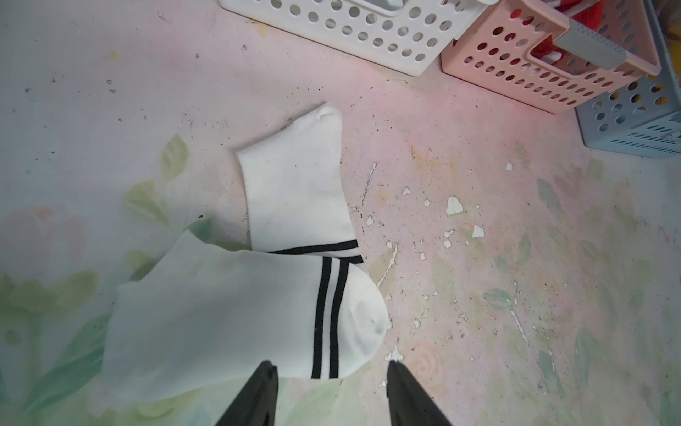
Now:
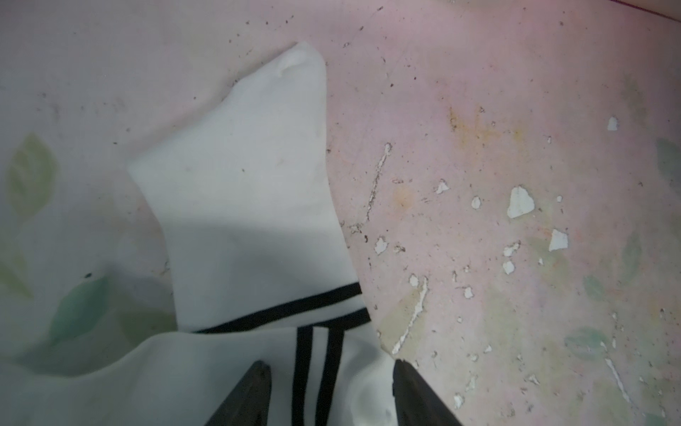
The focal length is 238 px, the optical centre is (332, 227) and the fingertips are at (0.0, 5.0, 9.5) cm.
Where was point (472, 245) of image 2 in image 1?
[425, 227]
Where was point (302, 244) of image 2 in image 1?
[324, 213]
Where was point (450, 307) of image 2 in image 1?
[411, 263]
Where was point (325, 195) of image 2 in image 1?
[338, 187]
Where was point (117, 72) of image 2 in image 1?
[225, 106]
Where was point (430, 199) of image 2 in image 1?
[399, 197]
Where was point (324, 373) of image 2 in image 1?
[337, 286]
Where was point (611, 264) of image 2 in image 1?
[511, 250]
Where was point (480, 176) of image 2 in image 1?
[429, 188]
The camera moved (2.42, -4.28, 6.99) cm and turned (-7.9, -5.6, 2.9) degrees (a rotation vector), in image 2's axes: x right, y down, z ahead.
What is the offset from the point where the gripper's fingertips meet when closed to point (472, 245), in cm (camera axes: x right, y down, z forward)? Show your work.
In image 1: (425, 227)
Lens distortion: small
Without the rotation = (425, 227) rotated by (7.9, 5.6, -2.9) degrees = (453, 188)
Disparity in y = 188 - 245 = -57 px
Pixels from centre = 188 - 227 = -39 px
Depth = (focal length * move down - pixels from centre * move ahead) / disparity = (238 * (-4.28) - (-39) * 6.99) / (-57) = (-1018.64 - (-272.61)) / (-57) = -746.03 / (-57) = 13.1 cm
Right of the camera = (x - centre x) * depth / focal length = (472 - 332) * 13.1 / 238 = 7.7 cm
Down from the camera = (y - centre y) * depth / focal length = (245 - 227) * 13.1 / 238 = 1.0 cm
Offset = (right, down, depth) - fingertips = (7.7, 1.0, 13.1) - (0.0, 5.0, 9.5) = (7.7, -4.0, 3.6) cm
Is that point where the fingertips would close? no
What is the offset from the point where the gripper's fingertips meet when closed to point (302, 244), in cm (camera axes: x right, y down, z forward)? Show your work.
In image 1: (324, 213)
Lens distortion: small
Without the rotation = (324, 213) rotated by (7.9, 5.6, -2.9) degrees = (346, 179)
Disparity in y = 179 - 244 = -65 px
Pixels from centre = 179 - 227 = -48 px
Depth = (focal length * move down - pixels from centre * move ahead) / disparity = (238 * (-4.28) - (-48) * 6.99) / (-65) = (-1018.64 - (-335.52)) / (-65) = -683.12 / (-65) = 10.5 cm
Right of the camera = (x - centre x) * depth / focal length = (302 - 332) * 10.5 / 238 = -1.3 cm
Down from the camera = (y - centre y) * depth / focal length = (244 - 227) * 10.5 / 238 = 0.8 cm
Offset = (right, down, depth) - fingertips = (-1.3, 0.8, 10.5) - (0.0, 5.0, 9.5) = (-1.3, -4.2, 1.0) cm
Is that point where the fingertips would close? no
